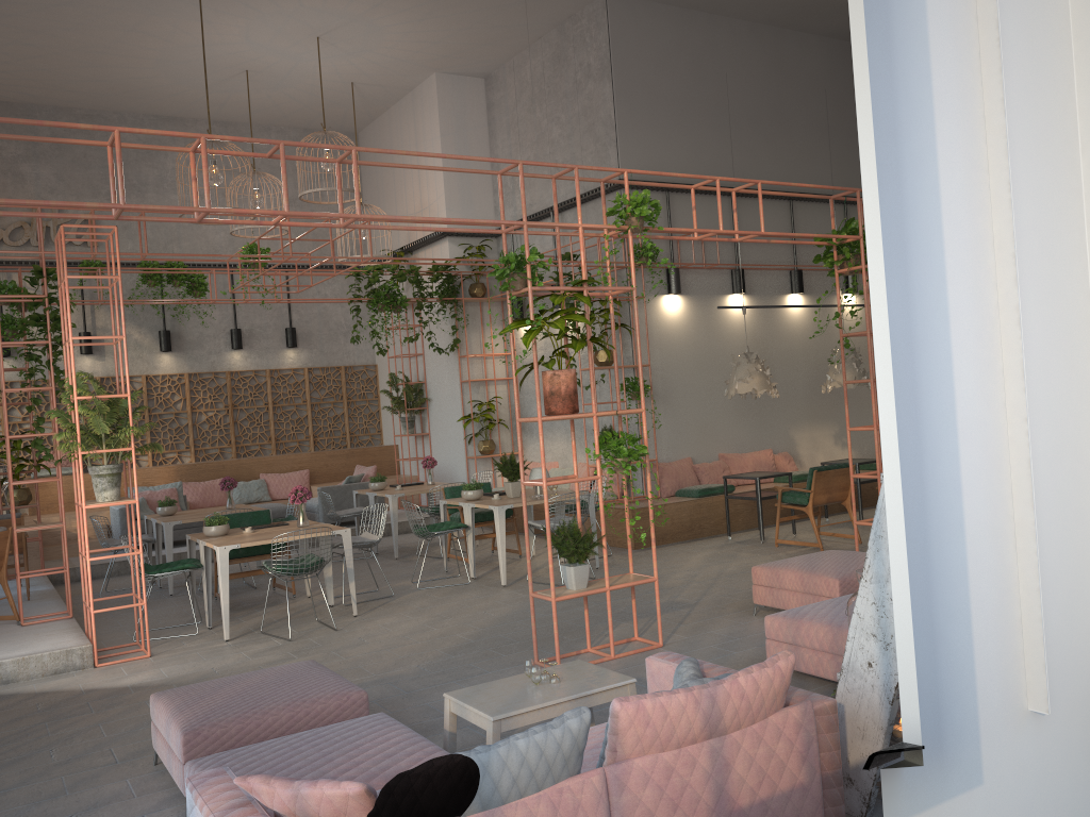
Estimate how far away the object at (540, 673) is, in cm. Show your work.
Opposite edges: (525, 673), (557, 673)
Physical span ≈ 16.3 cm
Span in the image = 557 - 525 = 32 px
Focal length ≈ 940 px
Depth = focal length · physical span / span in the image = 940 · 16.3 / 32 = 478.8 cm
